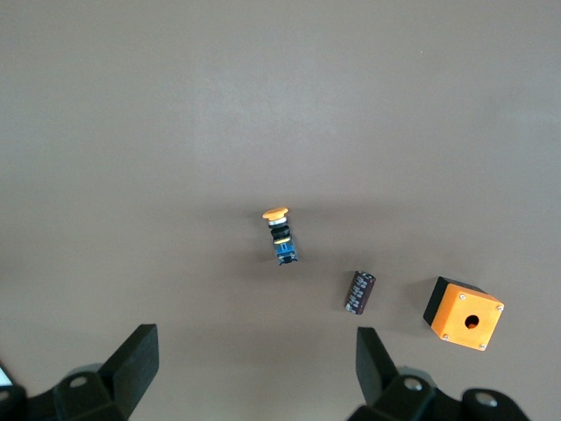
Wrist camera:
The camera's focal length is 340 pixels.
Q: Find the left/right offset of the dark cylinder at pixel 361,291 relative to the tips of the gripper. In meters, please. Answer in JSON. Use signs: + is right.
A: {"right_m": 0.133}
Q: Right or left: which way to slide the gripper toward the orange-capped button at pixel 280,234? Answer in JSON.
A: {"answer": "right"}
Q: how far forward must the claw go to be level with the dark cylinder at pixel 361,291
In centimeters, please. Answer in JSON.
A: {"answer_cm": 33.7}
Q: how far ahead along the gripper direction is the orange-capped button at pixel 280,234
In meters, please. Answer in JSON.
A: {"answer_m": 0.331}
